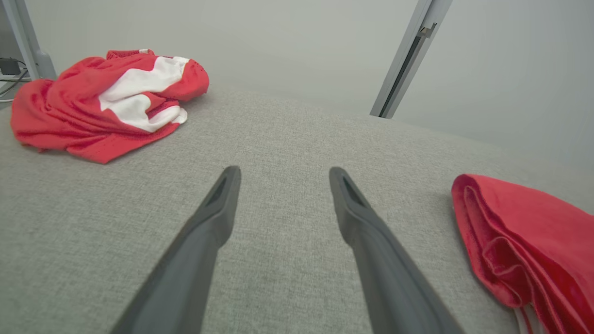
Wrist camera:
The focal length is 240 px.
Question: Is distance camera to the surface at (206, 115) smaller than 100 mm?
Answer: nope

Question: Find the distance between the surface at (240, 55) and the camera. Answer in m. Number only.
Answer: 0.626

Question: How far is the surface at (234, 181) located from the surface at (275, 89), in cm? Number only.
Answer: 62.8

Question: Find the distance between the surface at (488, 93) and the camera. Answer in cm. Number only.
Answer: 64.2

